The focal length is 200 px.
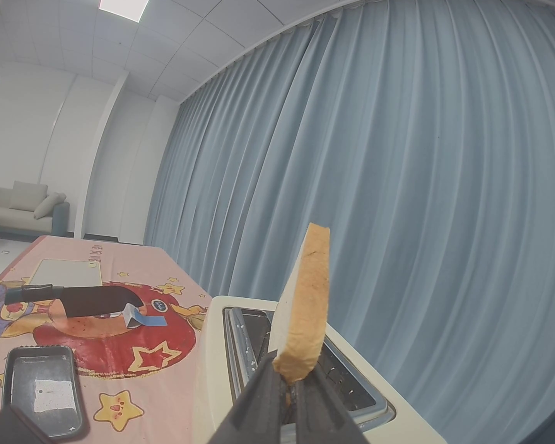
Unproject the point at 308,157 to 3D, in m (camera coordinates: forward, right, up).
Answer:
(1.037, 0.156, 0.338)

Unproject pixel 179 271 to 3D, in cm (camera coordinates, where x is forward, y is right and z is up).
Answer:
(66.4, -35.1, -16.9)

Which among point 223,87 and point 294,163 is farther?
point 223,87

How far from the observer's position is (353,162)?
83.2 cm

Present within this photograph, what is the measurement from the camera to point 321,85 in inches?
41.25

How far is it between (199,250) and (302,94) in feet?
4.55

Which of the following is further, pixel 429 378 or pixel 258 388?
pixel 429 378

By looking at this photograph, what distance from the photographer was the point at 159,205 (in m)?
2.83

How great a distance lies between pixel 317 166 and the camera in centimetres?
96.9

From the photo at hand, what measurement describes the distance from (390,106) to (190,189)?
6.248 feet

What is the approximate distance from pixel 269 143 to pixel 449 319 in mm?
1271

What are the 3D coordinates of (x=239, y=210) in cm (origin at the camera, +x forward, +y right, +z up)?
(129.2, -24.3, 7.5)

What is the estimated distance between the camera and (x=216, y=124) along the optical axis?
1.95 meters

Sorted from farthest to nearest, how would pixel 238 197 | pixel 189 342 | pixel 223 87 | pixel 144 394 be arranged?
1. pixel 223 87
2. pixel 238 197
3. pixel 189 342
4. pixel 144 394

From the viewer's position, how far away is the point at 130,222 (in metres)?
3.16

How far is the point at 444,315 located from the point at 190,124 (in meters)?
3.22

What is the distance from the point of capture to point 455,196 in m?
0.51

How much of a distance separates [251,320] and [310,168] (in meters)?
0.96

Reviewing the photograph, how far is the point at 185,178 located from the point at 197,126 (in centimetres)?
71.1

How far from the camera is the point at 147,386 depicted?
18.5 centimetres

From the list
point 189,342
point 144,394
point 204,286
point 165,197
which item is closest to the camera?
point 144,394

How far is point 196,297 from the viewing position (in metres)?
0.51
